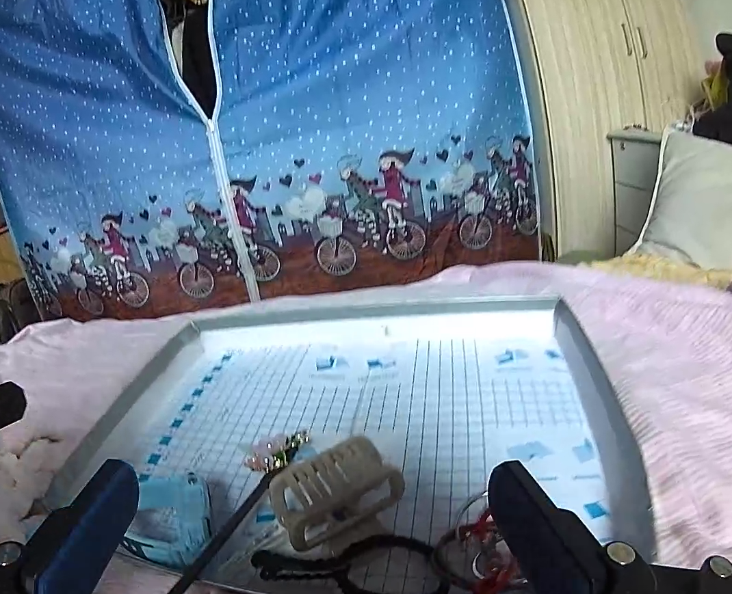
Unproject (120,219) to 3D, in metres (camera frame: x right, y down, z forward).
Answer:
(-0.627, -0.218, 0.946)

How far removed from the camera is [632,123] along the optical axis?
38.08 inches

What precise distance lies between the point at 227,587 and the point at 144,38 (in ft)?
3.734

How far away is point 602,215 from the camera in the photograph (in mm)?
1074

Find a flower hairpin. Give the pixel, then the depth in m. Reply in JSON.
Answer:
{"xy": [280, 449], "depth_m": 0.255}

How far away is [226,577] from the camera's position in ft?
0.545

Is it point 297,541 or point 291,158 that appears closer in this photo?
point 297,541

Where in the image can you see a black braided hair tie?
(375, 572)

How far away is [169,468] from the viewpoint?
0.821ft

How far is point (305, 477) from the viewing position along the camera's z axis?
179 millimetres

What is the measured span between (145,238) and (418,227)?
0.685 m

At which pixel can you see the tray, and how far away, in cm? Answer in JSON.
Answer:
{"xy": [375, 312], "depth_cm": 36.5}

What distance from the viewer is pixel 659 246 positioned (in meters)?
0.582

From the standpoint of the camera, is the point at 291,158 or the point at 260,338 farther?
the point at 291,158

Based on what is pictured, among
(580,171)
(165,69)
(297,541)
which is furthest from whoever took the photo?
(580,171)

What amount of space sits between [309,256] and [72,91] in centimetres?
80.9

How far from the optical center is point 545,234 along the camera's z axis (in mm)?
1105

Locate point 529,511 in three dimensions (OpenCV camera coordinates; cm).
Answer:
(3.9, 4.7, 8.1)

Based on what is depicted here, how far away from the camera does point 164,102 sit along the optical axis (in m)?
0.863

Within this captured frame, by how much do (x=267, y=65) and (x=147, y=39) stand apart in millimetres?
328
